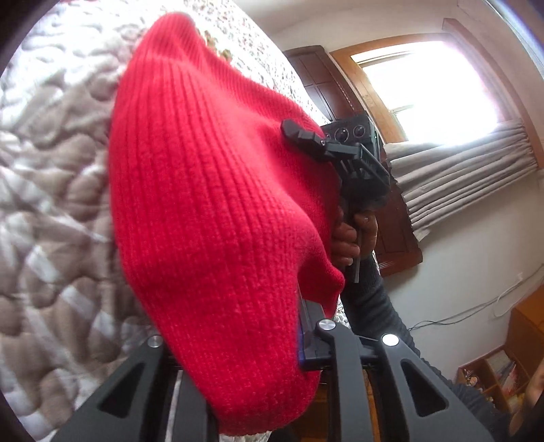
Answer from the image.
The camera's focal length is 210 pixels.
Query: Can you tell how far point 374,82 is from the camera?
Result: approx. 129.5 centimetres
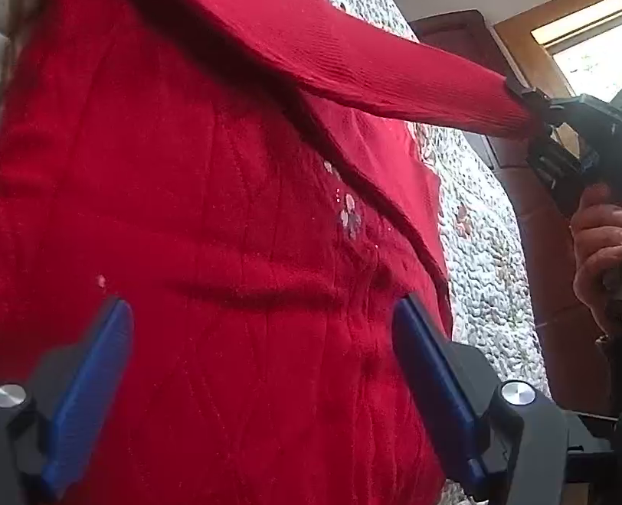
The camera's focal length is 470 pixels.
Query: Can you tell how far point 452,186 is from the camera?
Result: approx. 78.8 centimetres
